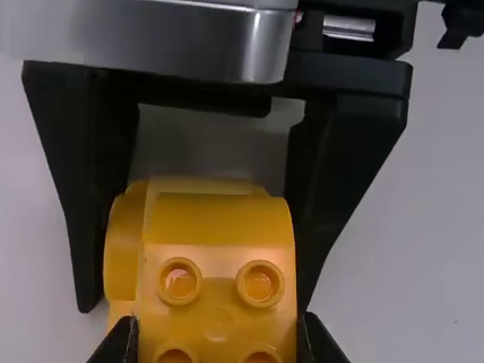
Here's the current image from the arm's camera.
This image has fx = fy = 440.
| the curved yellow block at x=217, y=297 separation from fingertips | 1.3 centimeters |
